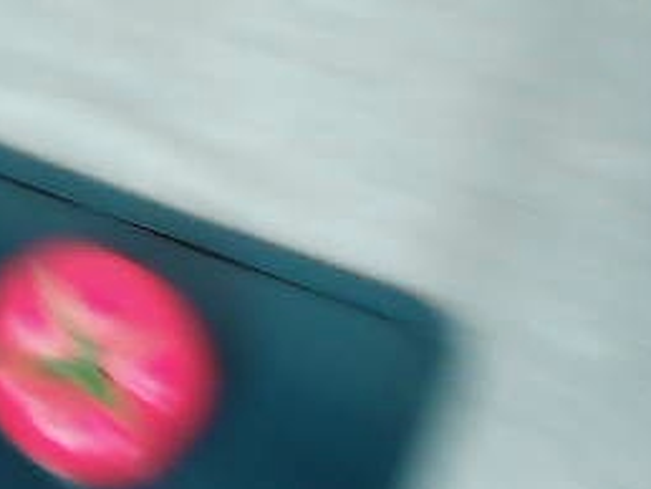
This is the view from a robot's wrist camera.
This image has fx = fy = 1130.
**Is the spot at pixel (114, 429) less than 17 cm from the camera? (Y/N)**
N.

**Pick the farther one: the spot at pixel (210, 331) or the tomato at pixel (92, 364).**
spot at pixel (210, 331)

**At what distance from the camera does the spot at pixel (369, 56) appear? Answer in centimetres. Leave out the unit.**
48.0

